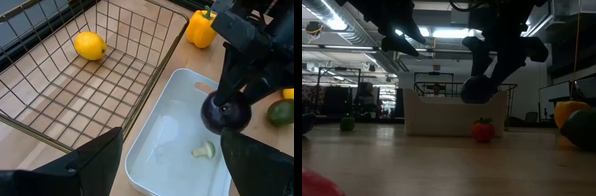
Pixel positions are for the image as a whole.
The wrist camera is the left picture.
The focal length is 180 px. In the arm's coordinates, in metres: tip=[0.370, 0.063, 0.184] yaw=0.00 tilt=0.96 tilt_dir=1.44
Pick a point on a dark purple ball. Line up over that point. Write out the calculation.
Dark purple ball: at (226, 112)
Where the gripper would land: (141, 187)
Gap right in the picture ≈ 0.103 m
Gap up in the picture ≈ 0.085 m
Picture right, in the arm's axes = (cos(yaw), sin(yaw)) = (cos(0.00), sin(0.00)) = (1.000, 0.000)
Picture up, in the arm's axes = (-sin(yaw), cos(yaw)) = (0.000, 1.000)
Move = gap right × picture right + gap up × picture up = 0.103 × (1.000, 0.000) + 0.085 × (0.000, 1.000) = (0.103, 0.085) m
New position = tip + move = (0.370, 0.063) + (0.103, 0.085) = (0.473, 0.148) m
Length of the move = √(0.103² + 0.085²) = 0.134 m
Lined up before moving (within 0.02 m)? 0.134 ≥ 0.02, so no
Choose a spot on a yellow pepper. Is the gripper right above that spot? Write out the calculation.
Yellow pepper: at (200, 28)
Where the gripper would land: (141, 187)
Gap right in the picture ≈ 0.116 m
Gap up in the picture ≈ 0.331 m
Picture right, in the arm's axes = (cos(yaw), sin(yaw)) = (cos(0.00), sin(0.00)) = (1.000, 0.000)
Picture up, in the arm's axes = (-sin(yaw), cos(yaw)) = (0.000, 1.000)
Move = gap right × picture right + gap up × picture up = 0.116 × (1.000, 0.000) + 0.331 × (0.000, 1.000) = (0.116, 0.331) m
New position = tip + move = (0.370, 0.063) + (0.116, 0.331) = (0.486, 0.394) m
Length of the move = √(0.116² + 0.331²) = 0.351 m
Lined up (within 0.02 m)? 0.351 ≥ 0.02, so no
